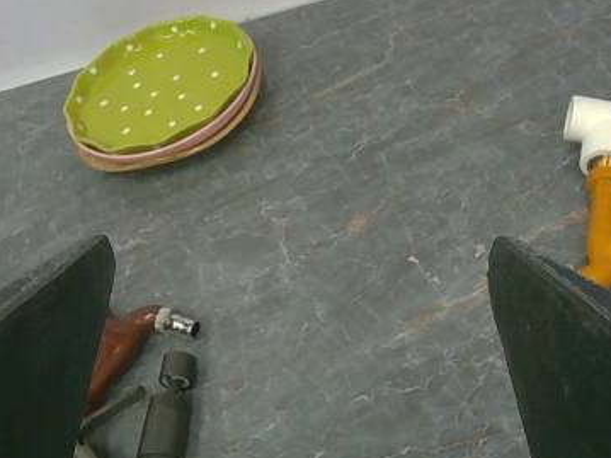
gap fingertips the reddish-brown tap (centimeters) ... 36.8
